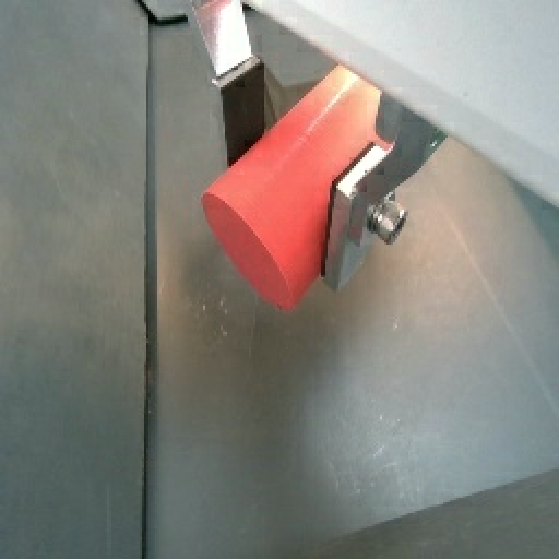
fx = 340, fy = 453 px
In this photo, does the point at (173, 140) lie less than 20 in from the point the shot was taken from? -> Yes
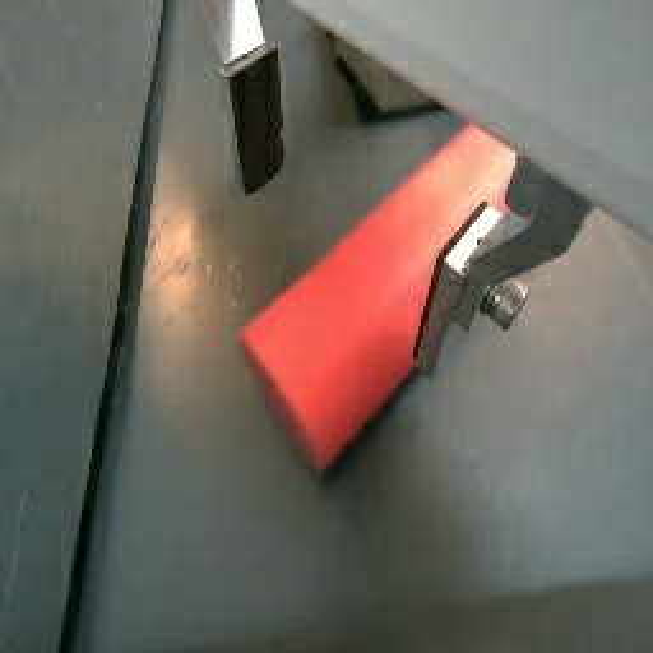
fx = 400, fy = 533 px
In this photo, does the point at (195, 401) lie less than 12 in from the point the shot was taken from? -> Yes
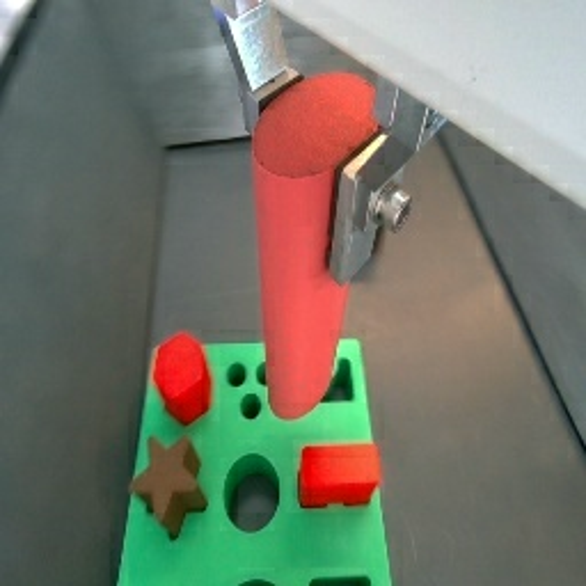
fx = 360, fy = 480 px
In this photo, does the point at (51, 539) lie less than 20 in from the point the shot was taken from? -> Yes
